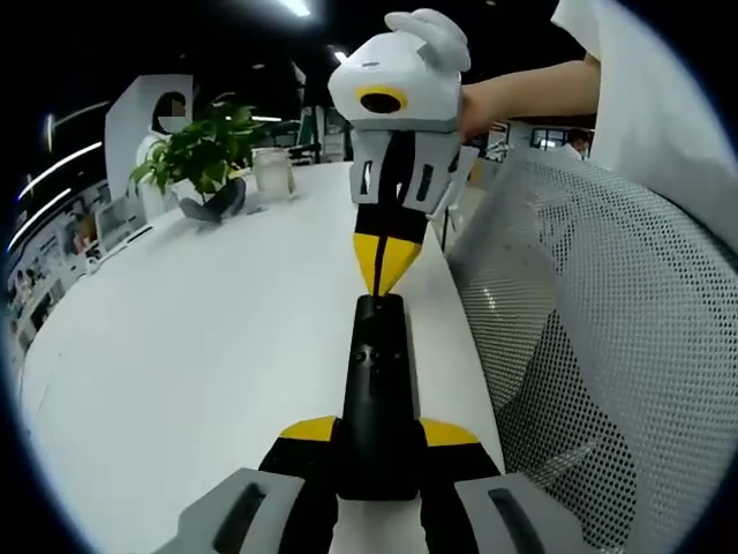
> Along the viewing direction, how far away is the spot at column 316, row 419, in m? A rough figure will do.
I'd say 0.10 metres.
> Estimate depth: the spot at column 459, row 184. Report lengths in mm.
Its depth is about 145 millimetres.
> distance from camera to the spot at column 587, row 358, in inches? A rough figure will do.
Roughly 4 inches from the viewpoint.
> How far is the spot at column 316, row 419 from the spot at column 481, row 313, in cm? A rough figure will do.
It's about 17 centimetres.
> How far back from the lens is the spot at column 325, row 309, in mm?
207 millimetres, roughly.
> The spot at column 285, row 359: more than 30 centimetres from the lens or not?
Nope
